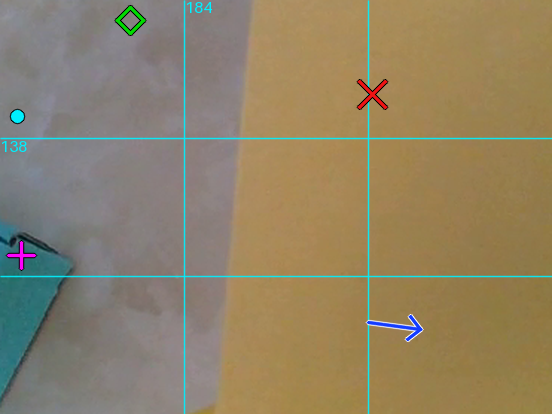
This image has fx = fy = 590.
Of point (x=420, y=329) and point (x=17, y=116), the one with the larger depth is point (x=17, y=116).
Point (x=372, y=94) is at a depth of 46 mm.
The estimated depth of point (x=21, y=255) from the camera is 197 mm.
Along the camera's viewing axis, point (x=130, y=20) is 249 mm out.
